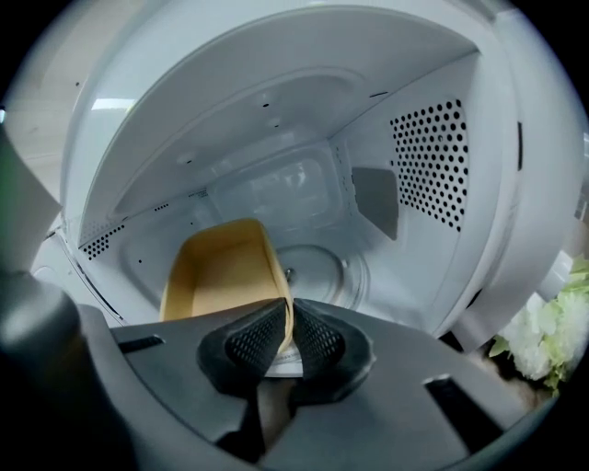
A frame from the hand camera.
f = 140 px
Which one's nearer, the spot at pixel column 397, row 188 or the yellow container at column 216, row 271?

The spot at pixel column 397, row 188.

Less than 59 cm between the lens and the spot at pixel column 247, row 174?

Yes.

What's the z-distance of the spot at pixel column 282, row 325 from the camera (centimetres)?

9.7 cm.

